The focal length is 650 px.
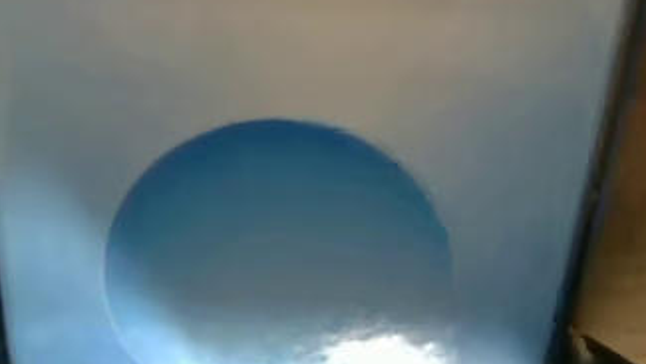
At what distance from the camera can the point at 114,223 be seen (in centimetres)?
7.9

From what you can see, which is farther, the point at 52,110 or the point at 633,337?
the point at 633,337

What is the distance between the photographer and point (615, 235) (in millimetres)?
92

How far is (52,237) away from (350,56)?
0.142 ft

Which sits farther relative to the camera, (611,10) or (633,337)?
(633,337)

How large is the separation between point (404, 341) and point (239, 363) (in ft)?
0.072

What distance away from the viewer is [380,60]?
0.241 feet

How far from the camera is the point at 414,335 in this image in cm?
8.8

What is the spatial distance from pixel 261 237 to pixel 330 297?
0.48 inches

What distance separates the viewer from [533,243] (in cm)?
8.5

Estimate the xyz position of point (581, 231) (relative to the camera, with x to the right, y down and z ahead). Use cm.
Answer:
(3.3, 0.6, 8.6)

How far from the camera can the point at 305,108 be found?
0.075 m

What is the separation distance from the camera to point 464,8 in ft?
0.237

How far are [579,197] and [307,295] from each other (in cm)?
3.6

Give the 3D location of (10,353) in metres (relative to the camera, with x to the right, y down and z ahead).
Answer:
(-0.043, 0.024, 0.087)

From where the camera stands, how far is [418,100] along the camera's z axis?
0.076 m

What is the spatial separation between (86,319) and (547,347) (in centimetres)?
6.2

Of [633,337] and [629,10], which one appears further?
[633,337]

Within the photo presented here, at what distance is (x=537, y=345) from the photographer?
9.1 centimetres

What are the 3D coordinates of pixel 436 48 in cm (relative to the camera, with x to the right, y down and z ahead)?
(1.3, -1.5, 7.4)
